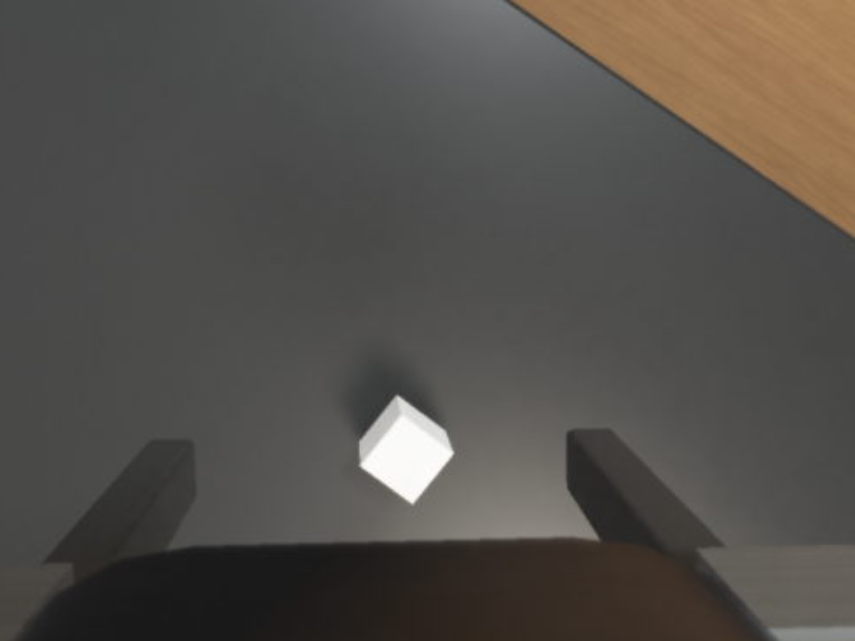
1. Which way, and how far, should the hand shift sideways to be centered on the cube (cm)? Return JSON. Count right as positive.
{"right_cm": 0.9}
2. Which way, and how far, should the hand shift sideways to be centered on the surface at (283, 484) (cm)? Return JSON. Count right as positive.
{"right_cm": -3.5}
3. Along the approach vector, what's the offset from the TCP to the cube (cm)? Return JSON.
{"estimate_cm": 10.2}
4. What's the vertical misalignment between the gripper heading and the surface at (283, 484), seen in the wrist cam (cm)? Return JSON. Use signs: + is down.
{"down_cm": 5.3}
5. How far must you still advance to be level with the surface at (283, 484) (cm)? Return JSON.
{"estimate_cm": 12.4}
